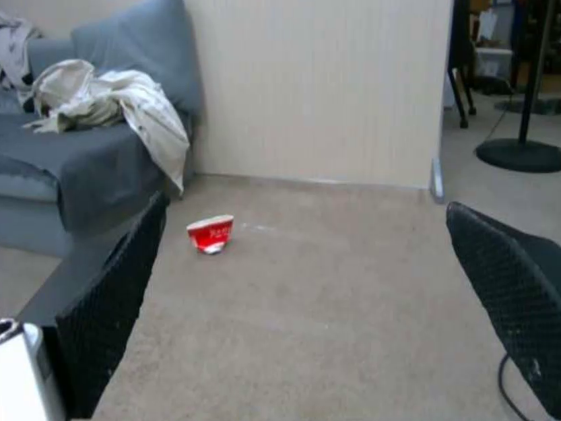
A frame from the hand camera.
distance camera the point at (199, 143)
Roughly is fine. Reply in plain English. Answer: Estimated at 1.7 metres.
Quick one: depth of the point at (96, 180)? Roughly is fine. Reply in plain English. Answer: The point at (96, 180) sits about 1.1 metres away.
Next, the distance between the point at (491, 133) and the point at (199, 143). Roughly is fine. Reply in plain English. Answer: Close to 1.8 metres.
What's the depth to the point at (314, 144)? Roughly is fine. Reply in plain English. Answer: About 1.5 metres from the camera.
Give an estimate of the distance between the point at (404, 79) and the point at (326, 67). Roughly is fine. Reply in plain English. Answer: roughly 0.3 metres
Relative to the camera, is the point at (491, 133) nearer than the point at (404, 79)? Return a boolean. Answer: false
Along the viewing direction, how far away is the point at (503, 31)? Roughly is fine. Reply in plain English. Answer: Around 3.7 metres.
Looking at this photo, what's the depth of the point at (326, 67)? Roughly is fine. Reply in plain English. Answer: About 1.4 metres.
